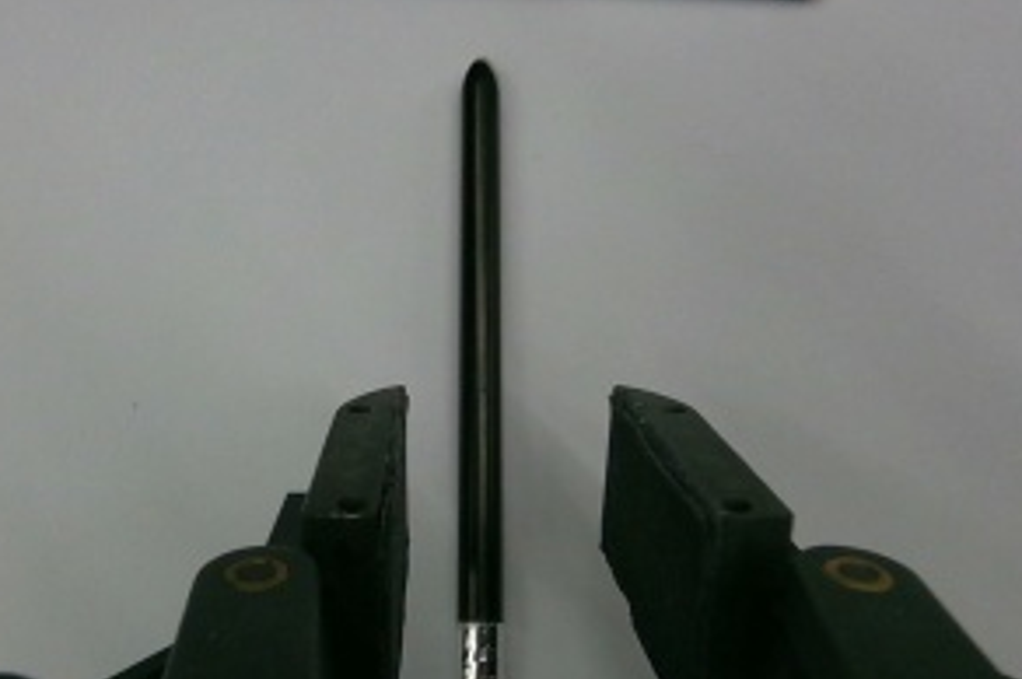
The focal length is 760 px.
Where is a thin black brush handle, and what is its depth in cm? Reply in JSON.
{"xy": [484, 176], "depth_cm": 13.9}
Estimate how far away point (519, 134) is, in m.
0.145
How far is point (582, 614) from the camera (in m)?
0.125
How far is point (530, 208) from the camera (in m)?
0.142
